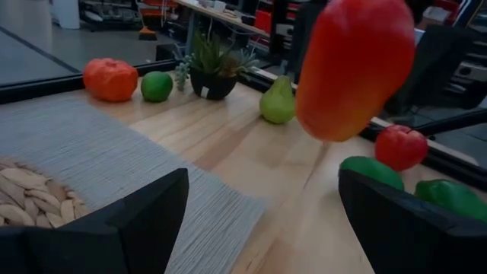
measured fingertip distance to the red mango located at (359,57) (cm) = 8
the red fruit located at (401,144) L/R of the gripper = right
the red fruit located at (401,144) approach depth from fingertips (cm) = 29
